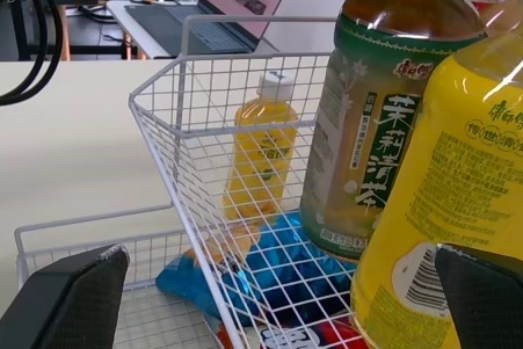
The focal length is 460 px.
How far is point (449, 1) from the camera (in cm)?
16.3
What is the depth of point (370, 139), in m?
0.189
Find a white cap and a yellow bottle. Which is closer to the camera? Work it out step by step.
White cap: pixel (276, 86), depth ≈ 37.7 cm
Yellow bottle: pixel (514, 147), depth ≈ 12.7 cm
Comparison: 12.7 < 37.7
Answer: yellow bottle
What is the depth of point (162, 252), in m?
0.413
